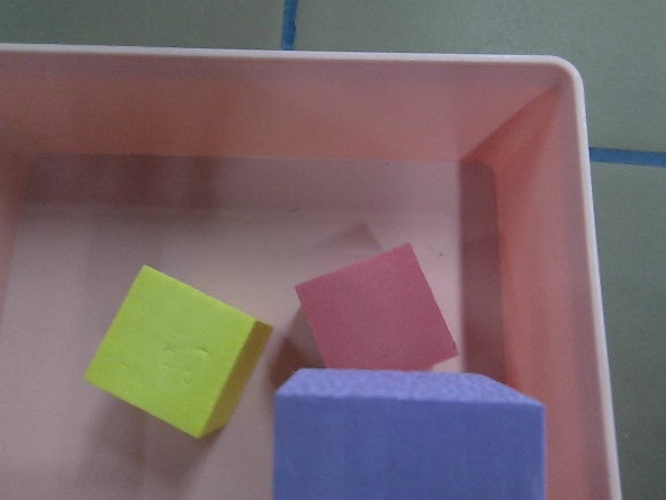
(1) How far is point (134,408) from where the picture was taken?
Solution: 30.5 centimetres
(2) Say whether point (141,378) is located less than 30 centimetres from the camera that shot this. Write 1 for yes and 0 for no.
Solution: 1
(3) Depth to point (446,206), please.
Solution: 33.0 centimetres
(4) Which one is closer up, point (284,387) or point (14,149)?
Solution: Point (284,387)
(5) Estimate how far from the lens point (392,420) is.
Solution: 9.3 centimetres
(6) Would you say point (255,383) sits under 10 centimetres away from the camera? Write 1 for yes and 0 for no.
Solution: 0
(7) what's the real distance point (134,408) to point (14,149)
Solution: 17.9 centimetres
